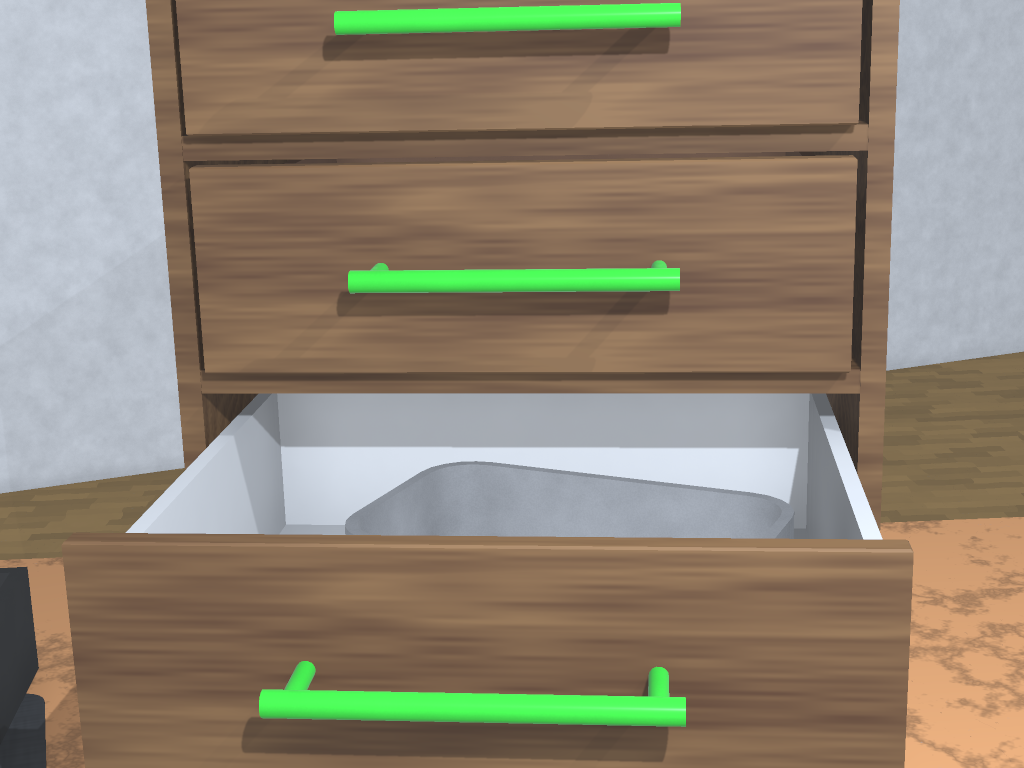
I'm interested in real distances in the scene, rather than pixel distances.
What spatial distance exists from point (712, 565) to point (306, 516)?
0.399m

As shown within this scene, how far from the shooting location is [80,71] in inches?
151.59

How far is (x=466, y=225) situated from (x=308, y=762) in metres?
0.281

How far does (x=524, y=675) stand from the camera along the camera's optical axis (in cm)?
60.8

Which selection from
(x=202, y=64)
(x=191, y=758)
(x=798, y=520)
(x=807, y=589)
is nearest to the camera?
(x=807, y=589)

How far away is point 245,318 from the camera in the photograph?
795mm

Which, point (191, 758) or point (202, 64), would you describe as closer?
point (191, 758)

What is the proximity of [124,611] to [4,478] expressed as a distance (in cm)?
358.7

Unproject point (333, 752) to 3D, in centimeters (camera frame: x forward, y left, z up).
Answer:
(62.4, 7.2, -14.9)

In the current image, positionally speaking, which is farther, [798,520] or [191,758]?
[798,520]

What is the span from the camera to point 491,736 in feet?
2.020

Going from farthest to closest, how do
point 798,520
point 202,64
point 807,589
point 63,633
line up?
point 63,633, point 798,520, point 202,64, point 807,589

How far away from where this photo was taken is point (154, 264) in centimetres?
402.8

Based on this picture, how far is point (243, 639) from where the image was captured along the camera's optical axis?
615 millimetres

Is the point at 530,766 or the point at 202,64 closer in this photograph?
the point at 530,766

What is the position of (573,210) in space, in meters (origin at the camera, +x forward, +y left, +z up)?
(0.765, -0.030, 0.086)

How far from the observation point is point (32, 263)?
391.2cm

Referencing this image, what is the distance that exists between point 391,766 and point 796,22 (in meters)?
0.389

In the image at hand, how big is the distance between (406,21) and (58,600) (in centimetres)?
65.6

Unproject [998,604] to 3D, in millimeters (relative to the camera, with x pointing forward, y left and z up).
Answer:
(1137, -358, -162)

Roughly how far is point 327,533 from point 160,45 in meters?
0.303

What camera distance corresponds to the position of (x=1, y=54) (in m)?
3.772

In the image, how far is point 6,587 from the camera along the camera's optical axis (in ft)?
3.332
